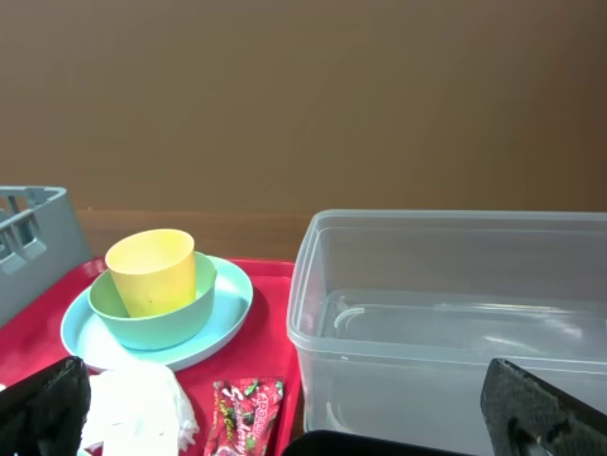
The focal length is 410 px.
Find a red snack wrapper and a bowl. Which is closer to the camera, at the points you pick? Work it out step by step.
Red snack wrapper: at (248, 398), depth: about 30.8 cm
Bowl: at (158, 331), depth: about 34.1 cm
Comparison: 30.8 < 34.1
Closer to the camera: red snack wrapper
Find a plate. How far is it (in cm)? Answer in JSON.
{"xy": [91, 343], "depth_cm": 37.9}
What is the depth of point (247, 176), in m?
0.63
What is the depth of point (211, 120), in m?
0.60
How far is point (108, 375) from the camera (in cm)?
31.2
